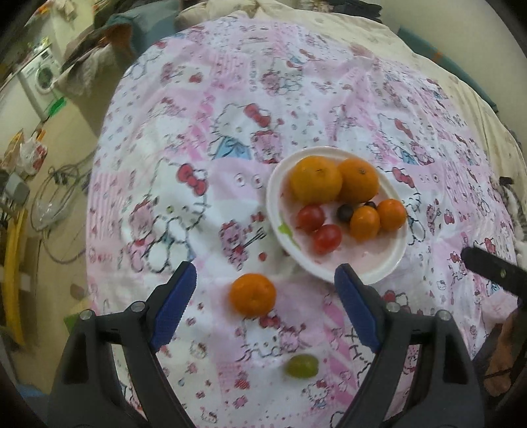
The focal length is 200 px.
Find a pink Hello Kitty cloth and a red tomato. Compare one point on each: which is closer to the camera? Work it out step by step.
Pink Hello Kitty cloth: pixel (229, 95), depth ~ 32.8 cm
Red tomato: pixel (328, 236), depth ~ 21.1 cm
Comparison: 21.1 < 32.8
Closer: red tomato
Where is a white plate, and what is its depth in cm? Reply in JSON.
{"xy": [374, 259], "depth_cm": 22.1}
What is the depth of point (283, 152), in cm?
27.9
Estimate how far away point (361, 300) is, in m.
0.08
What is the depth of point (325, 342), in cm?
18.1
